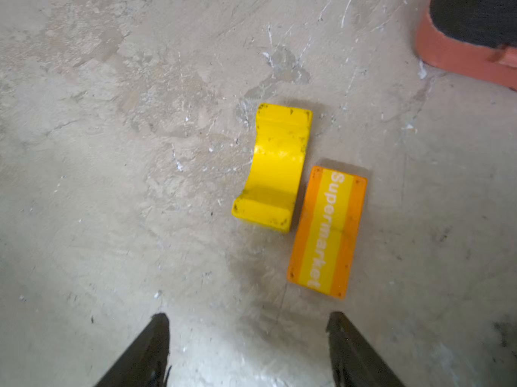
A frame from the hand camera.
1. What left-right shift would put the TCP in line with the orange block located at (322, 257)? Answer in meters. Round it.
right 0.04
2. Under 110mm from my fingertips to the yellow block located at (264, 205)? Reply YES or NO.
YES
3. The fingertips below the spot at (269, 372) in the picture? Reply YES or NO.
NO
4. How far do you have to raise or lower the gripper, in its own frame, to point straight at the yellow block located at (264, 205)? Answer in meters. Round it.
up 0.02
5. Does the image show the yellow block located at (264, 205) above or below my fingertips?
above
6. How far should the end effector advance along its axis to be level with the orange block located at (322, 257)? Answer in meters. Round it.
0.03
